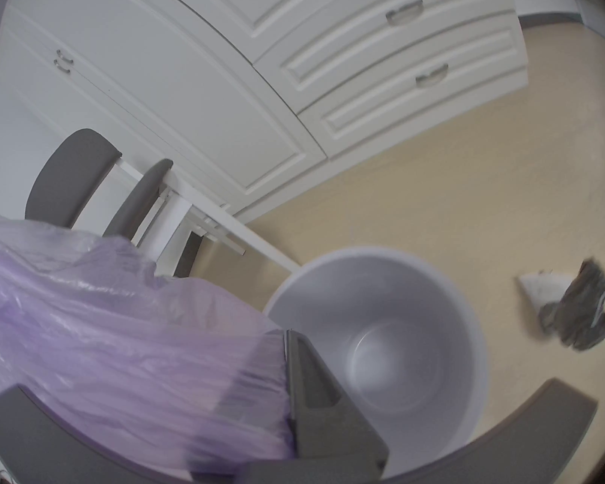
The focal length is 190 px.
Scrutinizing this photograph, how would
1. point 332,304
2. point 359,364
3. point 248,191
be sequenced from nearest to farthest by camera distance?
point 332,304 < point 359,364 < point 248,191

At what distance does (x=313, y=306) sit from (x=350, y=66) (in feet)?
1.806

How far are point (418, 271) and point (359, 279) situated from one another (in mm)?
83

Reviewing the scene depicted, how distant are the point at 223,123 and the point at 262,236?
444 mm

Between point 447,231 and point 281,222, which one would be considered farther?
point 281,222

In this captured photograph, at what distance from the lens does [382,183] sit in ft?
1.750

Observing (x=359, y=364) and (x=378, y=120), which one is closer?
(x=359, y=364)

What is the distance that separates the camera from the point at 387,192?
0.508 meters

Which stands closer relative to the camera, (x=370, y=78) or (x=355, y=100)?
(x=370, y=78)

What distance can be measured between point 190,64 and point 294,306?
0.634 metres

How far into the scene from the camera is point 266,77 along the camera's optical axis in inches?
15.80

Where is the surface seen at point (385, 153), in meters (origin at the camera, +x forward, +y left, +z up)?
(0.583, -0.277, 0.286)

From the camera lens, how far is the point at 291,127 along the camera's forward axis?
0.528 m

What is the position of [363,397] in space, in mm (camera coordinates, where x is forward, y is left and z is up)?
(294, -116, -281)

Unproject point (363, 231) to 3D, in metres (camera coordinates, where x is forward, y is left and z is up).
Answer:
(0.496, -0.158, 0.025)

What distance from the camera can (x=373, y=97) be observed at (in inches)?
17.52

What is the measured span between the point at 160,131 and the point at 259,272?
0.611 metres

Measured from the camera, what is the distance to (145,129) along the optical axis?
481mm

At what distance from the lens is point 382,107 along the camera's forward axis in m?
0.468

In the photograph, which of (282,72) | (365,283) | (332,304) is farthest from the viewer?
(282,72)

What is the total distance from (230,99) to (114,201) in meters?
0.793

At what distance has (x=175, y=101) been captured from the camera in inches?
16.75

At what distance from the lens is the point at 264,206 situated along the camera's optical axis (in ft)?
2.704
